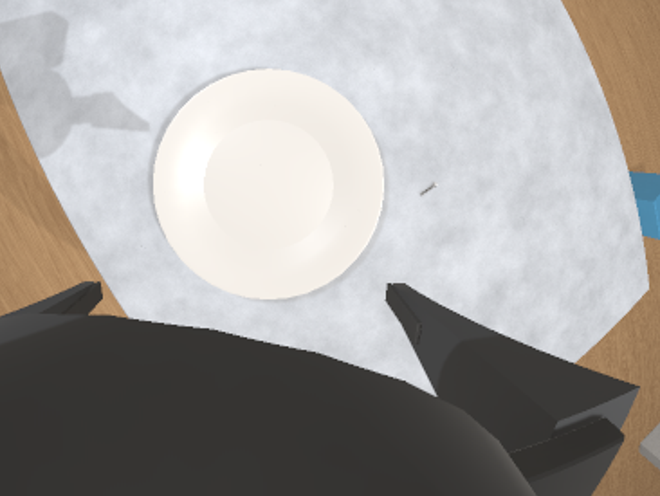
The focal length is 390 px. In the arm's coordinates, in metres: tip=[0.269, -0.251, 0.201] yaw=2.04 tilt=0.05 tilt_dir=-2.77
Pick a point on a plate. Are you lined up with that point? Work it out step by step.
Plate: at (267, 184)
Spot straight below the gripper: (261, 197)
Error right in the image ≈ 0.007 m
Error up in the image ≈ 0.013 m
Image right, in the arm's axes = (cos(yaw), sin(yaw)) = (cos(2.04), sin(2.04)) = (-0.452, 0.892)
Image up, in the arm's axes = (-sin(yaw), cos(yaw)) = (-0.892, -0.452)
Move = error right · image right + error up · image up = 0.007 · (-0.452, 0.892) + 0.013 · (-0.892, -0.452) = (-0.015, 0.000) m
Target = tip + move = (0.269, -0.251) + (-0.015, 0.000) = (0.254, -0.251) m
Distance to move = √((-0.015)² + 0.000²) = 0.015 m
Lined up (within 0.02 m)? 0.015 < 0.02, so yes
